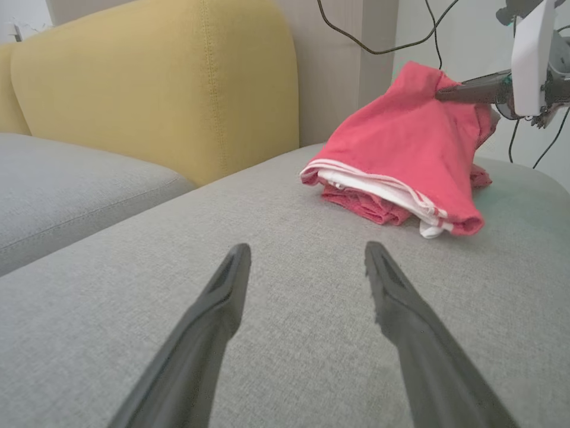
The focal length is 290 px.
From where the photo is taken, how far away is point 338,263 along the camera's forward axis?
0.225 metres

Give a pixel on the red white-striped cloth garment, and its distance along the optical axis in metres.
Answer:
(400, 149), 0.301 metres

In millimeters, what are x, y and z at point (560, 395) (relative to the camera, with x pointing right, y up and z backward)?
(144, -96, -137)

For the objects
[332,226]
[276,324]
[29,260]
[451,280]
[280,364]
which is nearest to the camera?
[280,364]

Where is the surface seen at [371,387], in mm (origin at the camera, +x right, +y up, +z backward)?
(43, -86, -142)

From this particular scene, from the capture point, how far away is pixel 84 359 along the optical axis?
0.536 feet

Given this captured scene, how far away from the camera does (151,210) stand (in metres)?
0.329

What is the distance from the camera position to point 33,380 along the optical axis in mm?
154

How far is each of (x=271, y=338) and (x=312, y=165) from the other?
7.44 inches

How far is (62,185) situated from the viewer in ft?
1.587

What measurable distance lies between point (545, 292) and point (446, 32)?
69.3 cm

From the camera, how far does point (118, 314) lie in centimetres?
19.1

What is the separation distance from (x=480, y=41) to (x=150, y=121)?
2.557 feet

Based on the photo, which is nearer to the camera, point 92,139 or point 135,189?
point 135,189

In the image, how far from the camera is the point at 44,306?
20.4cm

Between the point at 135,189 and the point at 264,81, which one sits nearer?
the point at 135,189

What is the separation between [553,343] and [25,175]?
742 mm

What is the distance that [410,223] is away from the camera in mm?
277
